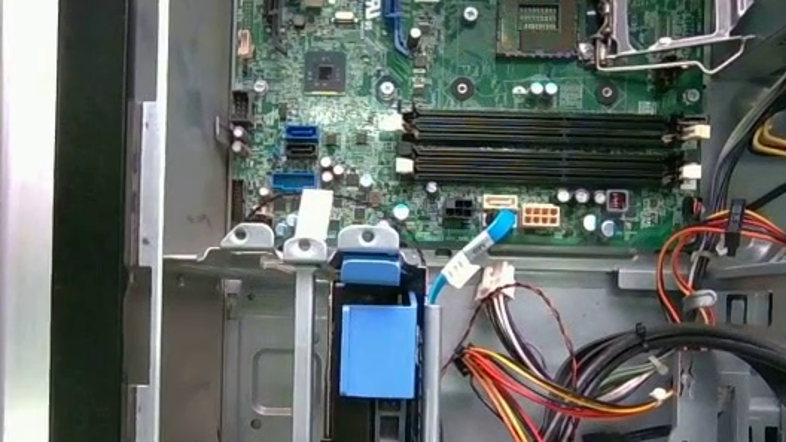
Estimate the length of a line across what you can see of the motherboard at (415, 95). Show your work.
Actual size ≈ 24.3 cm
Edge pixels: (232, 95), (703, 95)
Size in the image = 703 - 232 = 471 px
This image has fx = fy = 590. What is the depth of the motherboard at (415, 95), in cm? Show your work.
Depth = focal length × actual size / size in the image = 590 × 24.3 / 471 = 30.4 cm
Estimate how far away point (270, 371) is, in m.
0.323
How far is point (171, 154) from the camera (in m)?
0.238
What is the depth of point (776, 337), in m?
0.244
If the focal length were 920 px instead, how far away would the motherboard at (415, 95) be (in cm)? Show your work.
Depth = focal length × actual size / size in the image = 920 × 24.3 / 471 = 47.5 cm
